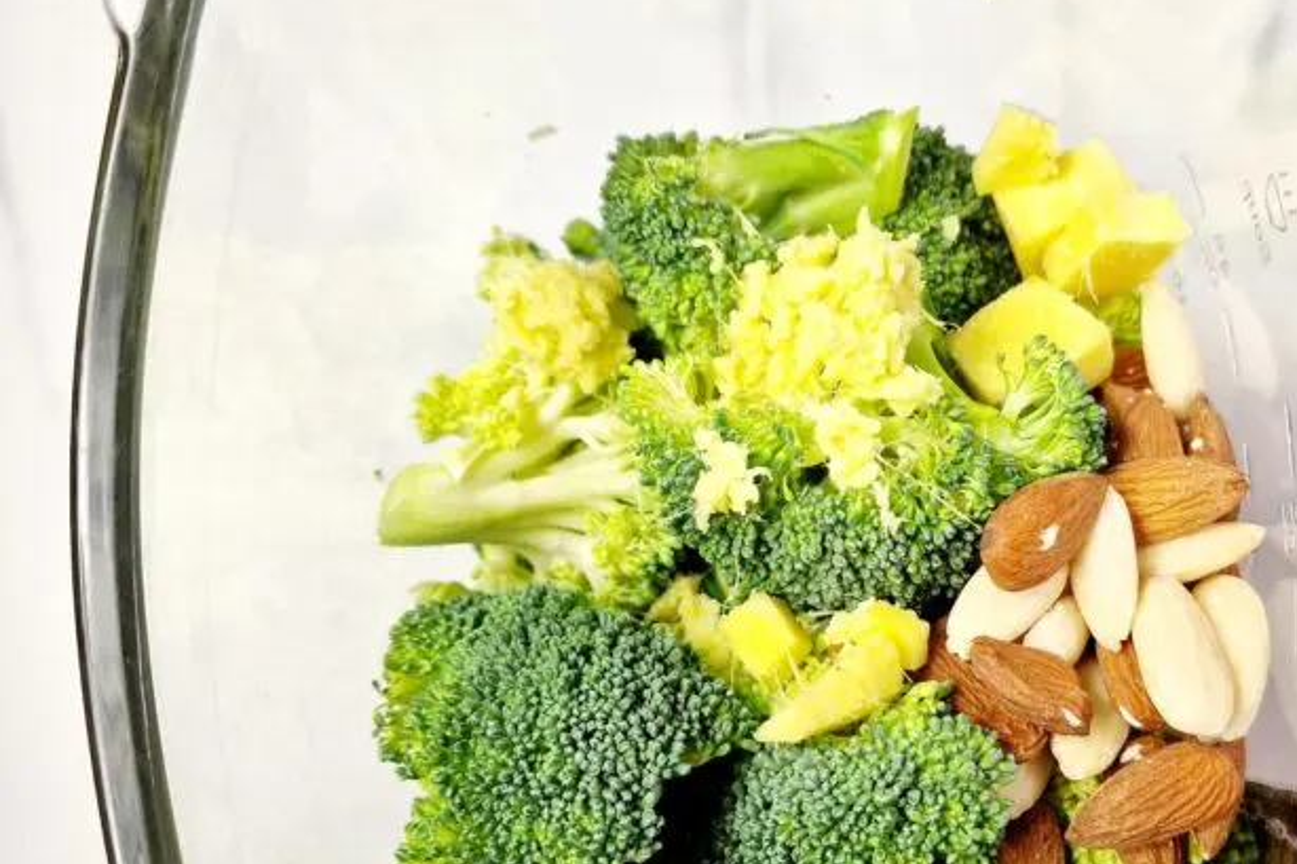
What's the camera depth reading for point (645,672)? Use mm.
about 345 mm

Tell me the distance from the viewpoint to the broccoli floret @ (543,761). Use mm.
about 342 mm

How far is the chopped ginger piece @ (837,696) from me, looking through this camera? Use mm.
about 347 mm

